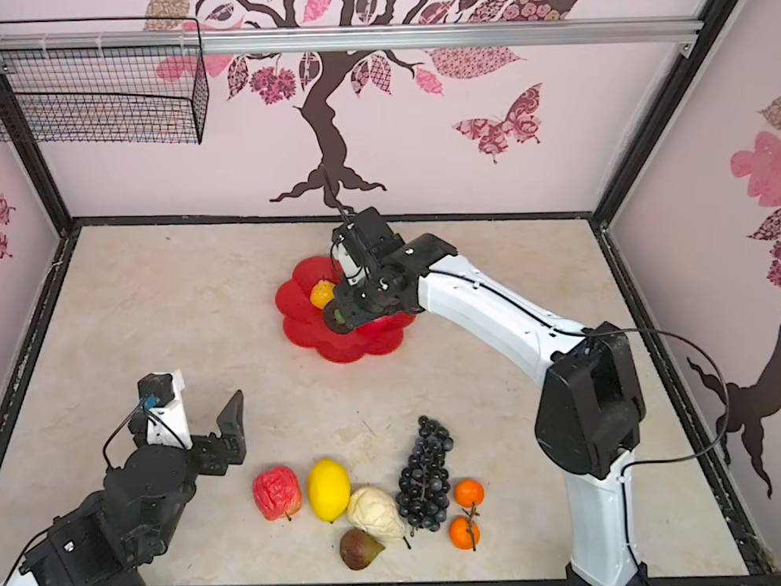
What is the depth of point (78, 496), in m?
0.58
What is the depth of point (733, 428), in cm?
91.0
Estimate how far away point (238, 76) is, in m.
1.03
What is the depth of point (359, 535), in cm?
79.4
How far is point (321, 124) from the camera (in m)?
1.11
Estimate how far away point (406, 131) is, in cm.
113.4
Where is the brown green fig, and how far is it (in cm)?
(358, 548), 77.3 cm
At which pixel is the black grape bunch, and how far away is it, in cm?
(423, 486), 84.1 cm
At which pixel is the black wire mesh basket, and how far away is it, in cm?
(71, 78), 95.2 cm
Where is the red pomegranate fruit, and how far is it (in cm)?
(278, 492), 80.7 cm
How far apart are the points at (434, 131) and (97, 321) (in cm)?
74.8
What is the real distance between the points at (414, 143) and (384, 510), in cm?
70.4
